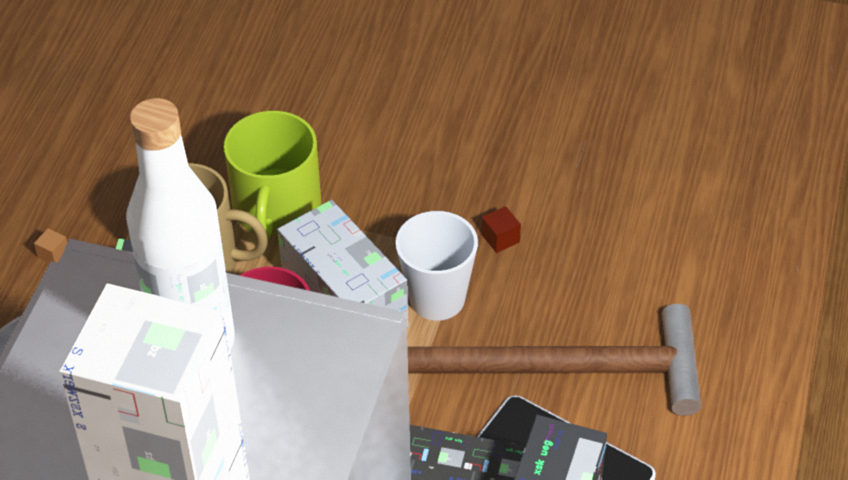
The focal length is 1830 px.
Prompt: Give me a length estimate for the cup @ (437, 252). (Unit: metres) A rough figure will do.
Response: 0.1 m

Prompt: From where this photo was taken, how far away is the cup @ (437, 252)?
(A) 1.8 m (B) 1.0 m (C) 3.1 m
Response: A

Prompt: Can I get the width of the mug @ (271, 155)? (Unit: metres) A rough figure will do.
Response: 0.1 m

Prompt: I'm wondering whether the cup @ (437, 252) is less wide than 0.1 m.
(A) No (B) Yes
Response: B

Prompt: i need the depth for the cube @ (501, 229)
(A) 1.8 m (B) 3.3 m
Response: A

